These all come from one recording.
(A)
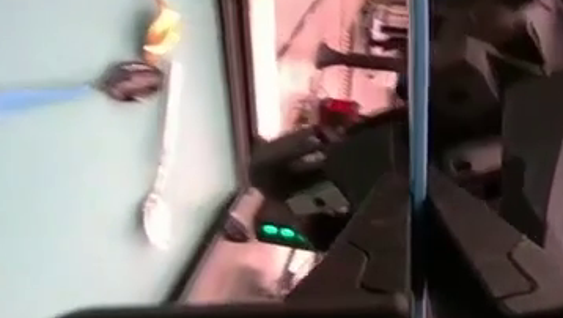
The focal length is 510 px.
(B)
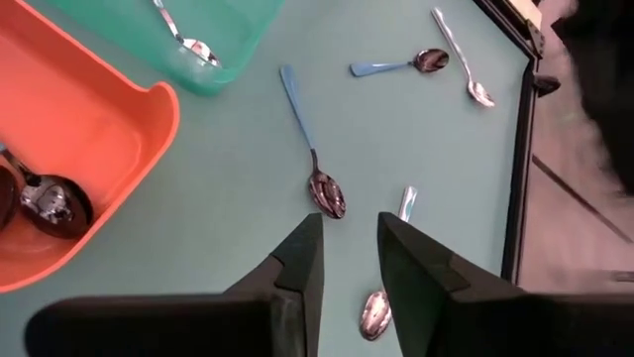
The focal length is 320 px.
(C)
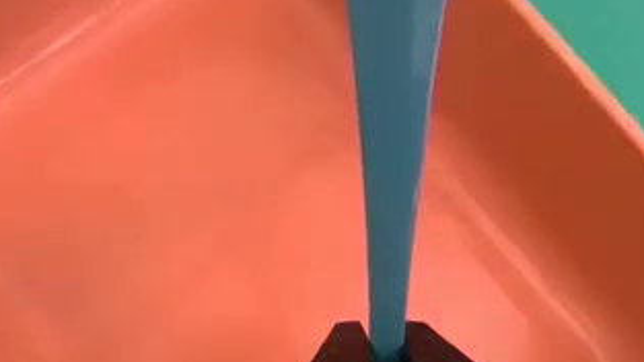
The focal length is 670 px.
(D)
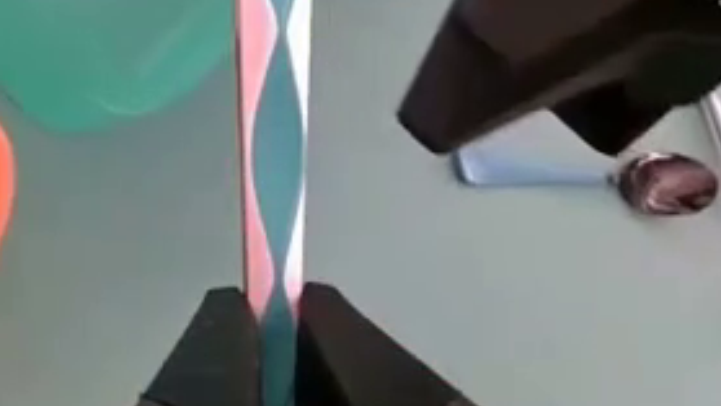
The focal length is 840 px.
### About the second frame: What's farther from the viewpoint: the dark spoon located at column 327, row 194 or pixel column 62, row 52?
the dark spoon located at column 327, row 194

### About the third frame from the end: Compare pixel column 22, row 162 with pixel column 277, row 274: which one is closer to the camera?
pixel column 277, row 274

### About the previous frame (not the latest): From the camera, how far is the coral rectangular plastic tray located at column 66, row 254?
15.9 centimeters

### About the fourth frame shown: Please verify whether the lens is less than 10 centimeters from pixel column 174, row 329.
no

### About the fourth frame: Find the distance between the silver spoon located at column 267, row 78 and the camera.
9.3 centimeters

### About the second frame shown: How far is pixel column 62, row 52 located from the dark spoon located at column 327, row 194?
23.1 centimeters

